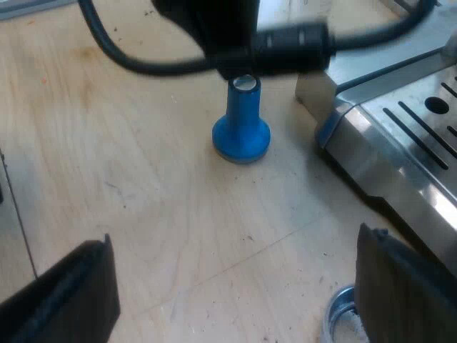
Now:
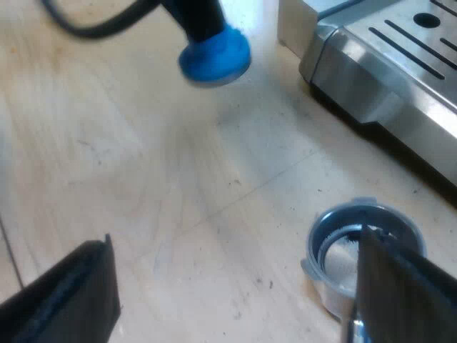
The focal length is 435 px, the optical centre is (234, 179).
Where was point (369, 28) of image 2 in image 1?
[383, 109]
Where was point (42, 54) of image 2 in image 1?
[73, 89]
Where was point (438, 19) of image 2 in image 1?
[447, 105]
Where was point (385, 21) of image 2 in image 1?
[399, 102]
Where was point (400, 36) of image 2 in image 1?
[411, 120]
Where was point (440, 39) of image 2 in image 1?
[448, 127]
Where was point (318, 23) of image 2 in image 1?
[337, 97]
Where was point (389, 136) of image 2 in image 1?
[392, 206]
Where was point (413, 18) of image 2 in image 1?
[425, 102]
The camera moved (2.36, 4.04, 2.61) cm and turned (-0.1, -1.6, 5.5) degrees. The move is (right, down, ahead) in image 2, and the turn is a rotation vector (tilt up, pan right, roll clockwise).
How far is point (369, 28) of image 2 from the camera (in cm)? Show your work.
Same point in image 1: (383, 109)
Lens distortion: small
With the camera's turn undone = (383, 109) rotated by (0.1, 1.6, -5.5) degrees = (389, 93)
Parallax in y = 93 − 28 = 65 px
Pixels from centre = 93 − 179 = -86 px
Depth = (focal length × move down − pixels from centre × move ahead) / parallax = (435 × 4.04 − (-86) × 2.61) / 65 = (1757.4 − (-224.46)) / 65 = 1981.86 / 65 = 30.5 cm
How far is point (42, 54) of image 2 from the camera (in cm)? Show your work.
Same point in image 1: (73, 89)
Lens distortion: small
With the camera's turn undone = (73, 89) rotated by (0.1, 1.6, -5.5) degrees = (79, 104)
Parallax in y = 104 − 54 = 50 px
Pixels from centre = 104 − 179 = -75 px
Depth = (focal length × move down − pixels from centre × move ahead) / parallax = (435 × 4.04 − (-75) × 2.61) / 50 = (1757.4 − (-195.75)) / 50 = 1953.15 / 50 = 39.1 cm
